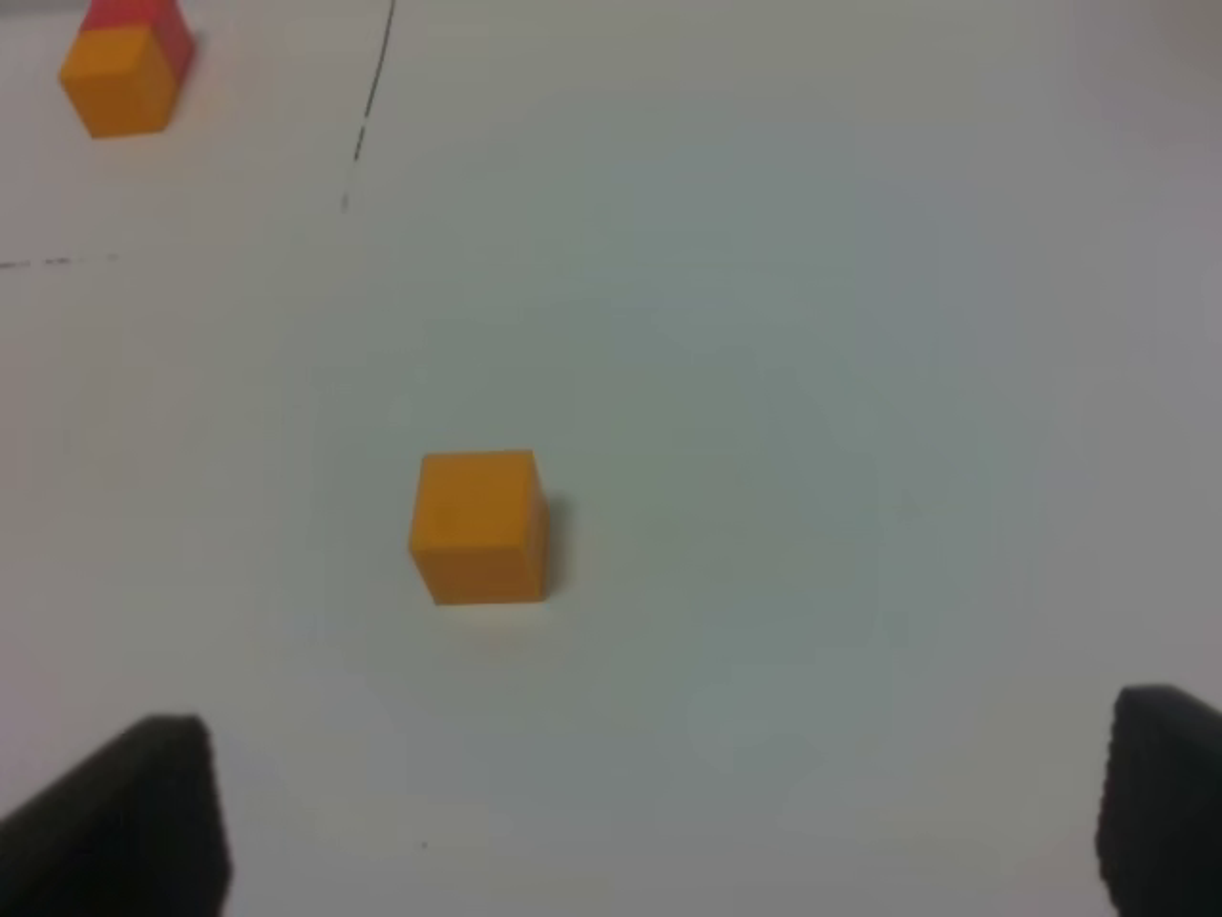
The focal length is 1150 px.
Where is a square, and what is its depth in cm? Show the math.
Position in the image: (478, 543)
Edges: (478, 453), (478, 602)
Apparent span = 602 − 453 = 149 px
Physical span ≈ 5.3 cm
Depth = focal length × physical span / apparent span = 1150 × 5.3 / 149 = 40.9 cm
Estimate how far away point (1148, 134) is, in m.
0.53
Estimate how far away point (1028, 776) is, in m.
0.35
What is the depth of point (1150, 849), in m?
0.11
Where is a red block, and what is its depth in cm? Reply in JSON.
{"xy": [167, 29], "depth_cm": 63.9}
